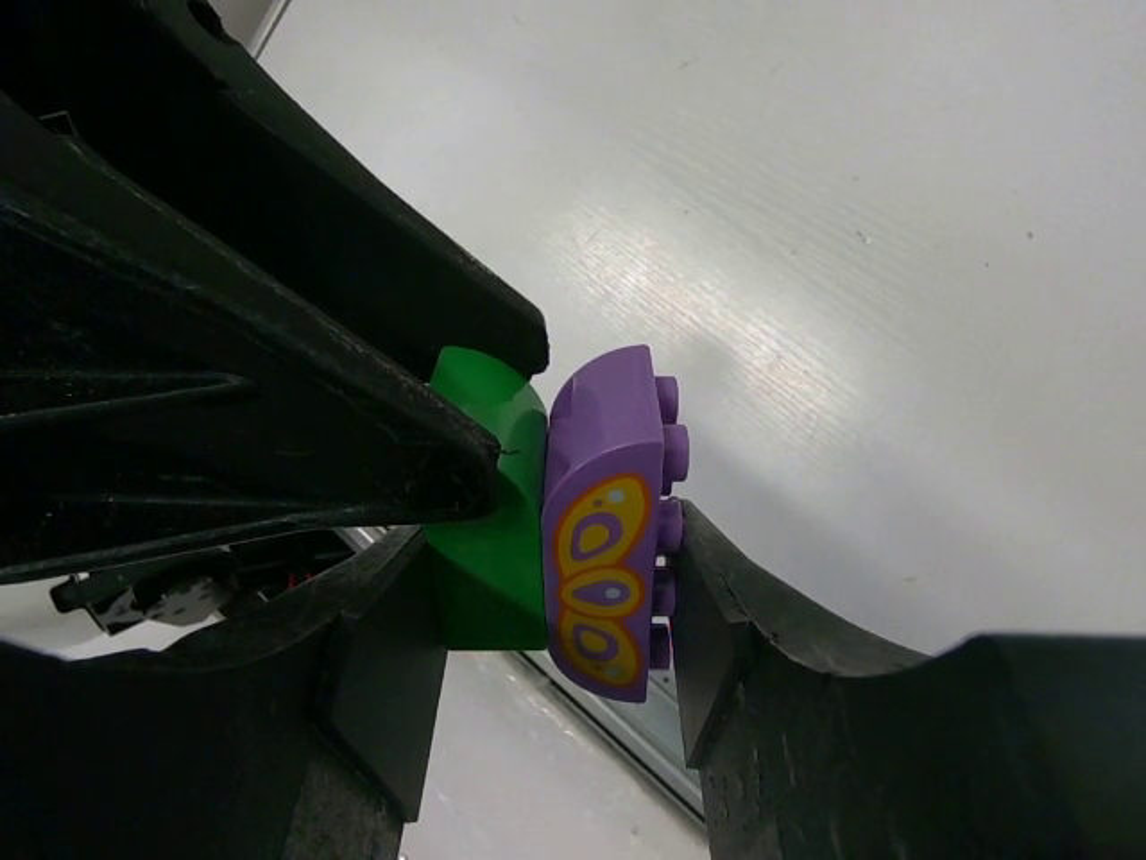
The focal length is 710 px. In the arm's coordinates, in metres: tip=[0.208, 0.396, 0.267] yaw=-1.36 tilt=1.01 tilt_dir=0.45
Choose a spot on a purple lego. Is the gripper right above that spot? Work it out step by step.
Purple lego: at (618, 443)
Spot straight below the gripper: (561, 515)
Offset right in the picture ≈ 0.024 m
Offset up in the picture ≈ 0.012 m
Picture right, in the arm's axes = (cos(yaw), sin(yaw)) = (cos(-1.36), sin(-1.36)) = (0.209, -0.978)
Picture up, in the arm's axes = (-sin(yaw), cos(yaw)) = (0.978, 0.209)
Move = offset right × picture right + offset up × picture up = 0.024 × (0.209, -0.978) + 0.012 × (0.978, 0.209) = (0.017, -0.021) m
Goal = tip + move = (0.208, 0.396) + (0.017, -0.021) = (0.225, 0.375) m
Length of the move = √(0.017² + (-0.021)²) = 0.027 m
Lined up (within 0.02 m)? 0.027 ≥ 0.02, so no
